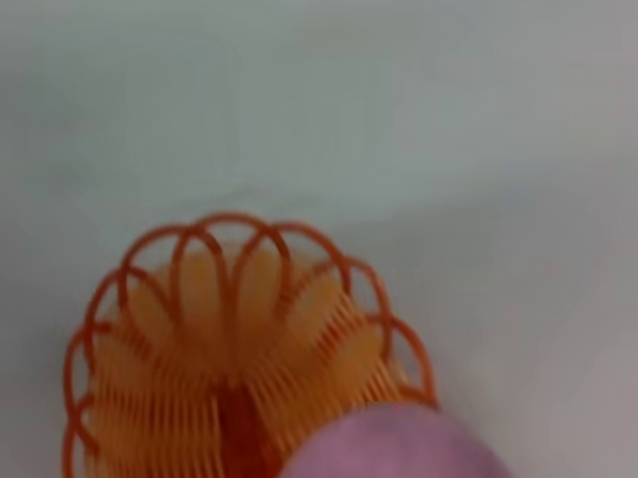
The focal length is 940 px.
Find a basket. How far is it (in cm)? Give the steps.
Position in the image: (221, 353)
Opposite edges: (66, 356), (427, 356)
Span in pixels = 427 − 66 = 361 px
Physical span ≈ 13.2 cm
Distance from the camera = focal length × physical span / span in pixels = 940 × 13.2 / 361 = 34.4 cm
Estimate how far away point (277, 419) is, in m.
0.349
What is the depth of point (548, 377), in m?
0.362
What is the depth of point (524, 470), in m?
0.340
